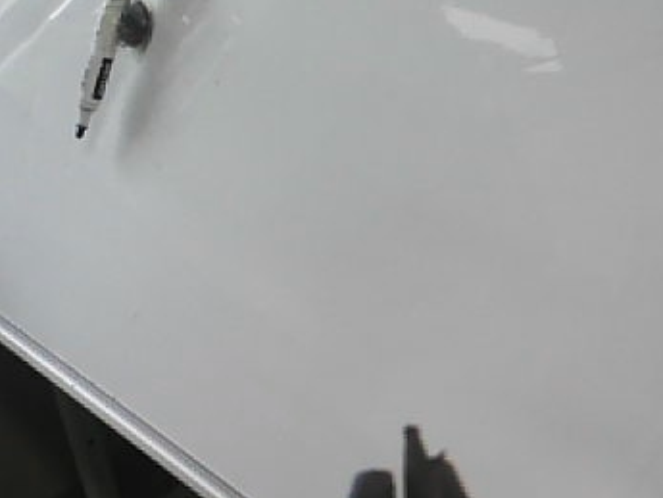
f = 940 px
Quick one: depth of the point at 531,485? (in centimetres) 45.3 centimetres
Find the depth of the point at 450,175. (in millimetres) 481 millimetres
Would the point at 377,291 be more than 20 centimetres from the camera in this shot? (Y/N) Y
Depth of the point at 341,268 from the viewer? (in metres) 0.525 metres
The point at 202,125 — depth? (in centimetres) 58.9 centimetres
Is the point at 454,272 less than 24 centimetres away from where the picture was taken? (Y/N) N
